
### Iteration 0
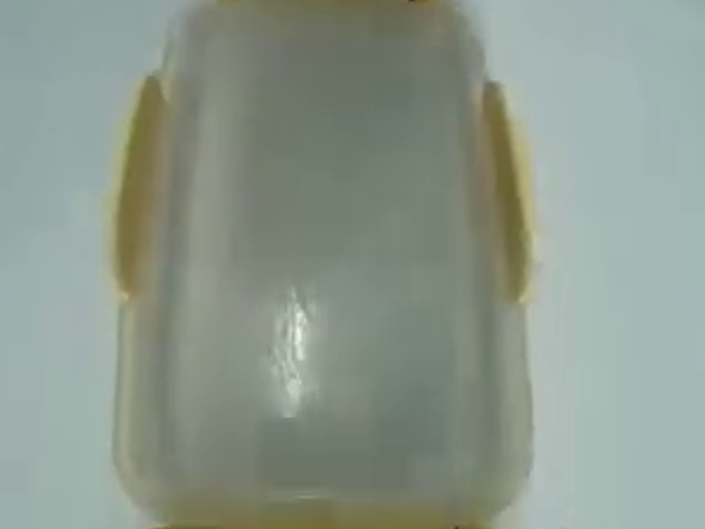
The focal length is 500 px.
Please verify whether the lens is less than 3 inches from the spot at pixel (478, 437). No.

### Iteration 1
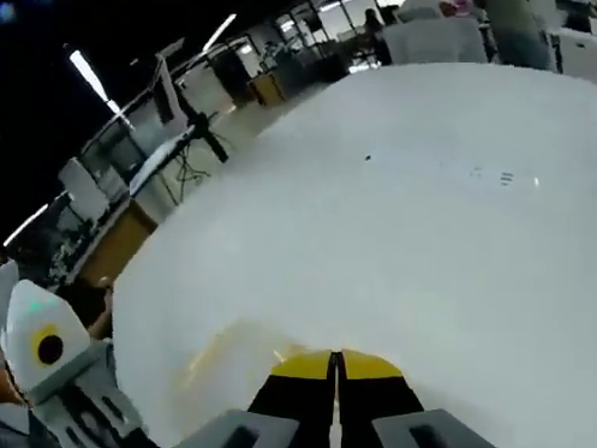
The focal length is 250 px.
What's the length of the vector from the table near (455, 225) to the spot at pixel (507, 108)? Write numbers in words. Thirteen inches.
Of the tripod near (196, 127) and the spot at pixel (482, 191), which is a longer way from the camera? The tripod near (196, 127).

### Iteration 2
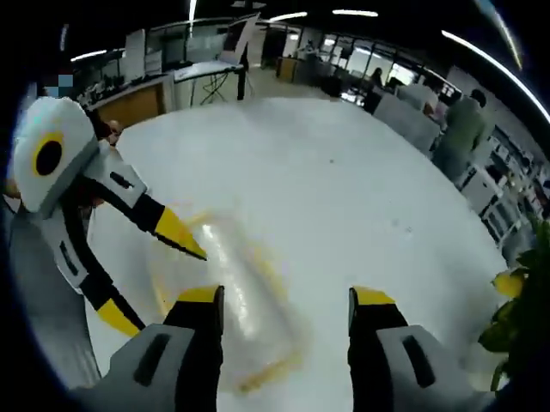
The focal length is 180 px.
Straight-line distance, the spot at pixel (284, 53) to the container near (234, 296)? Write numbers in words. Two hundred thirty-eight inches.
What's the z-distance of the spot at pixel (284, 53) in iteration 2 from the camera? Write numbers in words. One hundred fifty-six inches.
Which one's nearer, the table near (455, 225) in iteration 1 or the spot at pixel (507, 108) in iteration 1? The table near (455, 225) in iteration 1.
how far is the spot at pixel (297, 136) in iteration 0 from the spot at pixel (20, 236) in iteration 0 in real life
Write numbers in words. Four inches.
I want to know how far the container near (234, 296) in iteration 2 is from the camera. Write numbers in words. Eight inches.
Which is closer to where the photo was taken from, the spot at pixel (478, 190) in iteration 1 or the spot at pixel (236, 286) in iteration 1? The spot at pixel (478, 190) in iteration 1.
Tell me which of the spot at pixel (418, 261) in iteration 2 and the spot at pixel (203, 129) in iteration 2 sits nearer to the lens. The spot at pixel (418, 261) in iteration 2.
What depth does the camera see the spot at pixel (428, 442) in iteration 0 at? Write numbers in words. Five inches.
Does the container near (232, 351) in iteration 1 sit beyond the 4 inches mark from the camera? Yes.
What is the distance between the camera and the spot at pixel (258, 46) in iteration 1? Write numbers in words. One hundred ninety inches.
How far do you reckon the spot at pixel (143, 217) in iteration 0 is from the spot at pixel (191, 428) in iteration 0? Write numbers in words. Two inches.
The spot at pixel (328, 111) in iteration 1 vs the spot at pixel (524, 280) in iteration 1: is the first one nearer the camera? No.
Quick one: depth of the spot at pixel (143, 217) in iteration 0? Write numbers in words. Five inches.
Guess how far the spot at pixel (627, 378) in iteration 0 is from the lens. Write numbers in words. Six inches.
